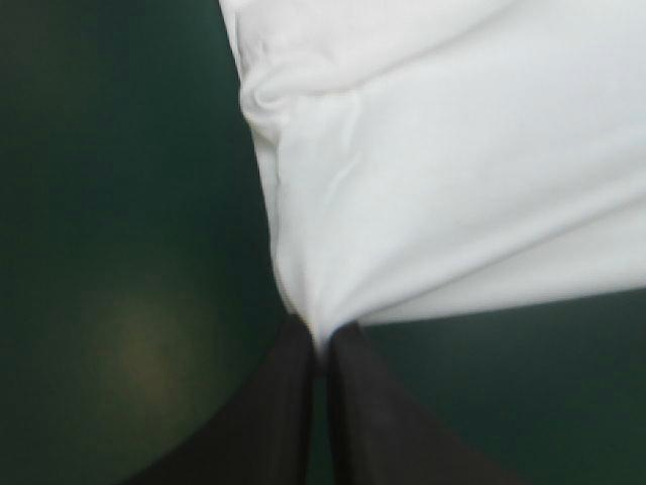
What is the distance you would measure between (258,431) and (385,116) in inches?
6.15

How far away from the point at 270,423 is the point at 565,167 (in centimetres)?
16.5

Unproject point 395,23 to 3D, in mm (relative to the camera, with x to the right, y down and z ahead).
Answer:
(33, -83, 214)

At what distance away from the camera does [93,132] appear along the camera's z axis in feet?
0.780

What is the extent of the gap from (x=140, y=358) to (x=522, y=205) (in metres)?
0.182

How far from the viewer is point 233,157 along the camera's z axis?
0.234 metres

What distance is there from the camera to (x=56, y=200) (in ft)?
0.781

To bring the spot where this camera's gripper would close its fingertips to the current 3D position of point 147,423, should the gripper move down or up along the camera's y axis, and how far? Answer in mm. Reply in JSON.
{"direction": "down", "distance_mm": 66}

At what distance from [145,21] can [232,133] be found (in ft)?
0.222

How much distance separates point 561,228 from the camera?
0.188 metres

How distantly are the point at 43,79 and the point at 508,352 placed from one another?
250 millimetres

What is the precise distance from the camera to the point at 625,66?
20.0 centimetres

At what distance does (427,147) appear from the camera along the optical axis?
0.199m

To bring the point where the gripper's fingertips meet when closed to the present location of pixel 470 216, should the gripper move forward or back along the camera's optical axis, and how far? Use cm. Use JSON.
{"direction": "forward", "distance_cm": 6.9}

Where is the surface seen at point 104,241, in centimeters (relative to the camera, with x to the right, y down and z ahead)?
(-10.1, 1.1, 23.6)

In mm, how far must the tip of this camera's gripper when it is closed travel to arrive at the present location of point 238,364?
125

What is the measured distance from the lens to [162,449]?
234mm

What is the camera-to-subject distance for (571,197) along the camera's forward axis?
19.0 cm

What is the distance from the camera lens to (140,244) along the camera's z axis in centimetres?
23.6

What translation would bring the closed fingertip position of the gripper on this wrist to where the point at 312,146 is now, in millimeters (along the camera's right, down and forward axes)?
(-4, -60, 81)

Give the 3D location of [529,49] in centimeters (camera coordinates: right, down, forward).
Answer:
(8.6, -6.9, 20.6)

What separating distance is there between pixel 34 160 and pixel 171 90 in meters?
0.073
